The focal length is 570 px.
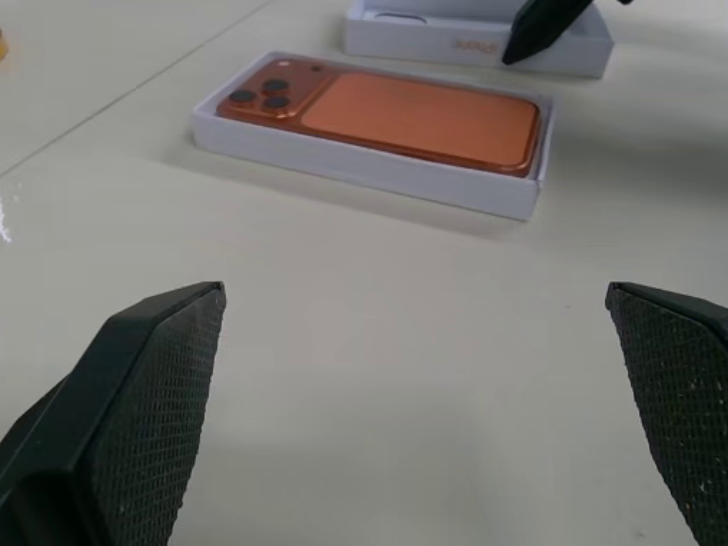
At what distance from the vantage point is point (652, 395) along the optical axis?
0.289 ft

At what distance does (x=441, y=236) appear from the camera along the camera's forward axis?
24.3cm

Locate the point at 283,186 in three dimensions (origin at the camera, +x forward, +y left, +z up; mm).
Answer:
(267, 38, 41)

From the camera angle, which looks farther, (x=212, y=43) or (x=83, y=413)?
(x=212, y=43)

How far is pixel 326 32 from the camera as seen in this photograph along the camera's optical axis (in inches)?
16.27

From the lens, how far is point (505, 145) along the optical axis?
0.261 meters

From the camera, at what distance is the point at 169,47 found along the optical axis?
383mm

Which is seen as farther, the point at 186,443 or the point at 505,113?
the point at 505,113

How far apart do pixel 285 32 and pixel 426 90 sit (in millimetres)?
163

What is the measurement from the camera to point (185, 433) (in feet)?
0.275

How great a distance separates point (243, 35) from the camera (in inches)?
15.95

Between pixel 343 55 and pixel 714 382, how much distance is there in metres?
0.357

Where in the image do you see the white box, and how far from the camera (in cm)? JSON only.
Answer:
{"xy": [338, 153], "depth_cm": 26.2}

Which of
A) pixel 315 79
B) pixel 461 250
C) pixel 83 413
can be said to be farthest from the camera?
pixel 315 79

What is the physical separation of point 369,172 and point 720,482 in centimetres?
20.9

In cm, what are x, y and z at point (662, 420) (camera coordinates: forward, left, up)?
(8.5, -4.5, -2.2)

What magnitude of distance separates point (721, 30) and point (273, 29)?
0.369m

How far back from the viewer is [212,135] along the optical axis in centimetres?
28.0
